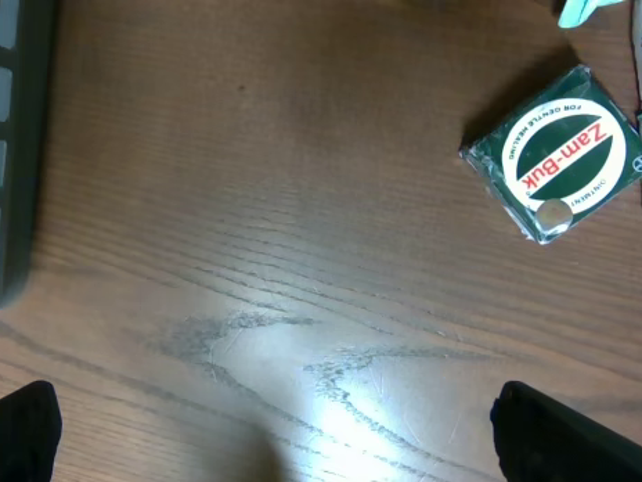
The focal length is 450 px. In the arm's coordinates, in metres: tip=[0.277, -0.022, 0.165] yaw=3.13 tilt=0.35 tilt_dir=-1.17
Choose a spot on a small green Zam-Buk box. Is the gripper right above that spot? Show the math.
Small green Zam-Buk box: at (565, 154)
Going straight down, the gripper lands at: (312, 265)
Error right in the image ≈ 0.122 m
Error up in the image ≈ 0.064 m
Image right, in the arm's axes = (cos(yaw), sin(yaw)) = (cos(3.13), sin(3.13)) = (-1.000, 0.012)
Image up, in the arm's axes = (-sin(yaw), cos(yaw)) = (-0.012, -1.000)
Move = error right × image right + error up × image up = 0.122 × (-1.000, 0.012) + 0.064 × (-0.012, -1.000) = (-0.123, -0.063) m
New position = tip + move = (0.277, -0.022) + (-0.123, -0.063) = (0.154, -0.085) m
Distance to move = √((-0.123)² + (-0.063)²) = 0.138 m
Lined up (within 0.02 m)? 0.138 ≥ 0.02, so no
